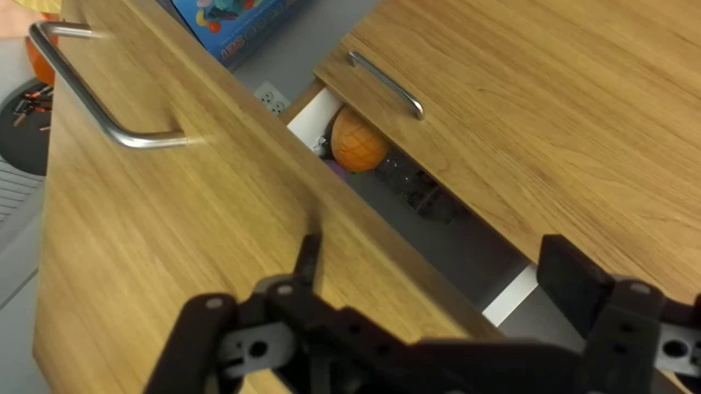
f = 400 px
Tell me how far into the scene the point at column 572, row 355 sits, measured from the camera. Reply in plain English.
The point at column 572, row 355 sits about 9.0 cm away.
how far away is the point at column 630, row 108 from the camera in this shot
Reply in plain English.
I'd estimate 37.7 cm.
Tell me how far into the scene the point at column 76, row 209 sits, measured from the camera. Reply in plain English.
Maybe 26.5 cm.
how far is the point at column 268, row 179 from the point at column 76, row 209 in real life
Reply in plain English.
Looks like 18.2 cm.
Compute the depth of the point at column 268, row 179 in camera coordinates. Reply in plain English.
Looks like 16.1 cm.
